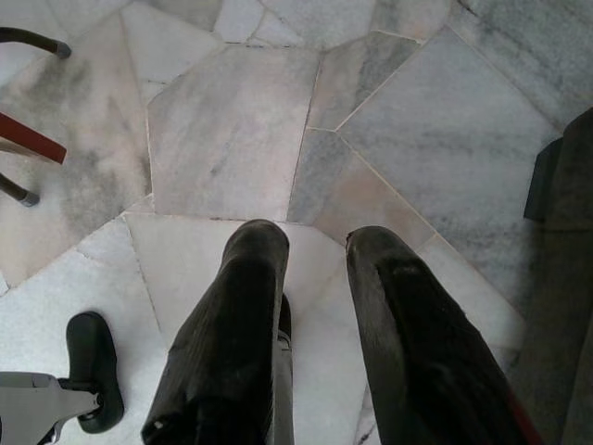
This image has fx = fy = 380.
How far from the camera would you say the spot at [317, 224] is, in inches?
25.6 inches
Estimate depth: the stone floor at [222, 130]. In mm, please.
664 millimetres
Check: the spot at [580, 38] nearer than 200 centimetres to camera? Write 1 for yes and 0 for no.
1
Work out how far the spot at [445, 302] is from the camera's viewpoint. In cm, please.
6.6 centimetres
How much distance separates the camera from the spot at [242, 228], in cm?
9.7 centimetres
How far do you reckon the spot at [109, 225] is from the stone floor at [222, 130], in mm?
258 millimetres
